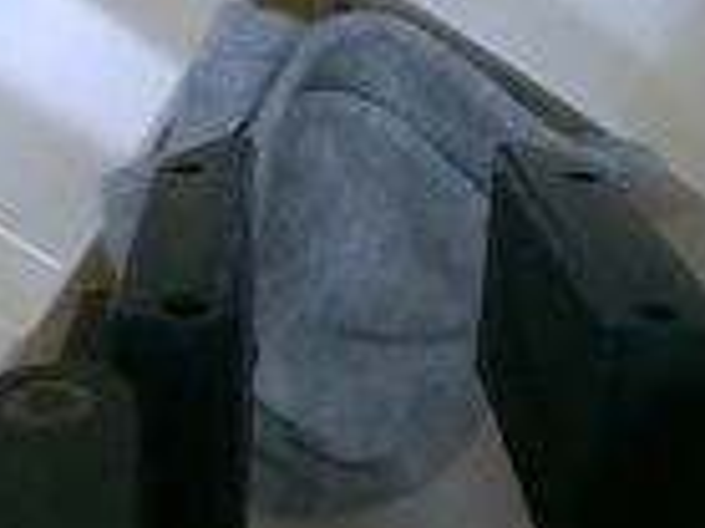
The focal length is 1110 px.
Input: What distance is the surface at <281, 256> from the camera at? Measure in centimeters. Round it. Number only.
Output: 12
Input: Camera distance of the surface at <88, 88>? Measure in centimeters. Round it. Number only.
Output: 17
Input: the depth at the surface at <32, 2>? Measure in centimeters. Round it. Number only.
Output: 16
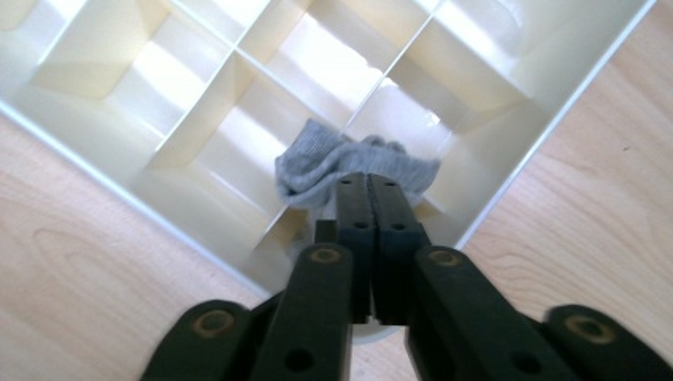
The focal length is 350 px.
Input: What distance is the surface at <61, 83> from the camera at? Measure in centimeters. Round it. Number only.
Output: 15
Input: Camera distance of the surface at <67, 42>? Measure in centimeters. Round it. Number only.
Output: 14
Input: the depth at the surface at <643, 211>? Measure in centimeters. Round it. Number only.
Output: 21
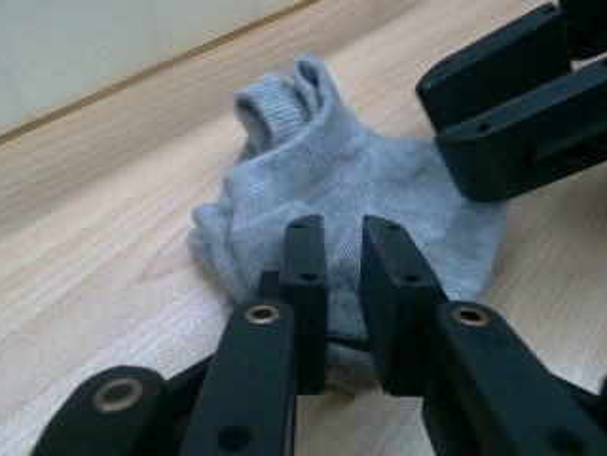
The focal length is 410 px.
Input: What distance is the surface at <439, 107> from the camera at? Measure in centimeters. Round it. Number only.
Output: 13
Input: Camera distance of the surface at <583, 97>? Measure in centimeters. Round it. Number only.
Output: 9
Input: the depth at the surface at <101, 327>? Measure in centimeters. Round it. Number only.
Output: 11
